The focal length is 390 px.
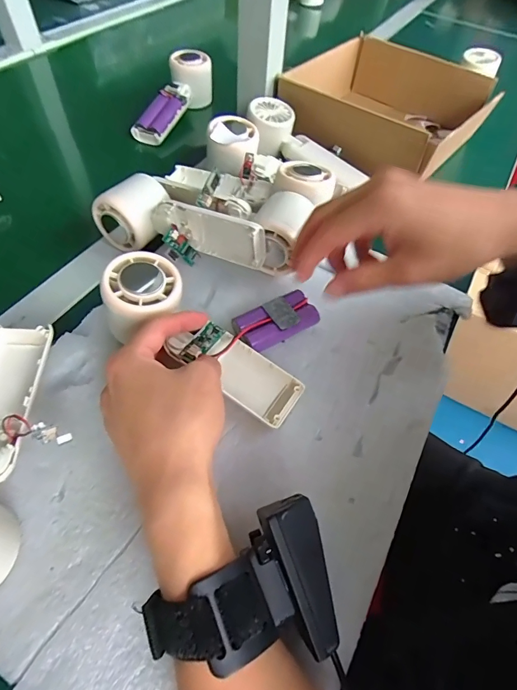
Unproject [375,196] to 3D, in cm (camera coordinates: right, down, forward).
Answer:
(6.8, -8.7, 22.7)

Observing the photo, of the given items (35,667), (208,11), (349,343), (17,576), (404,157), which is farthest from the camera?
(208,11)

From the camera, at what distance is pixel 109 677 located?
0.641ft

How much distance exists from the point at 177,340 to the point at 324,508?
152 mm

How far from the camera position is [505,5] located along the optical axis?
0.983m

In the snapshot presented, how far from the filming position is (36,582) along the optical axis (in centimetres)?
21.6

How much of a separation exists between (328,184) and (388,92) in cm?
34.5

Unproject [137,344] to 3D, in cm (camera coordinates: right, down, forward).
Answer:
(-7.4, 0.0, 23.7)

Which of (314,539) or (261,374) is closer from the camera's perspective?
(314,539)

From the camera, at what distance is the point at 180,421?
19.6 centimetres

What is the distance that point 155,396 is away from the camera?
205 millimetres

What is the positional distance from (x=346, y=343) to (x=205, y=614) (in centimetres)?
22.2

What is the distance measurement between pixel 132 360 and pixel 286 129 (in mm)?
351

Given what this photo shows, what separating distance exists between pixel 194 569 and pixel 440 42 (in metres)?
1.155

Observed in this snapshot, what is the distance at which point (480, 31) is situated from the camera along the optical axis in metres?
0.841

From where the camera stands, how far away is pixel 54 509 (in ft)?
0.782

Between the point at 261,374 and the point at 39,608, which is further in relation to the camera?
the point at 261,374

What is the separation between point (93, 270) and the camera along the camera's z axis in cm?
36.5

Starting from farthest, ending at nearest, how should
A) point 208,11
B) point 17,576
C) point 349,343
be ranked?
point 208,11 > point 349,343 > point 17,576

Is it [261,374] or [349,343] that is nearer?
[261,374]

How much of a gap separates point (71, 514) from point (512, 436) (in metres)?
1.201

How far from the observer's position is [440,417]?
3.651 ft

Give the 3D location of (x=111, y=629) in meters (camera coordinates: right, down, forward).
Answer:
(-0.078, 0.151, 0.205)
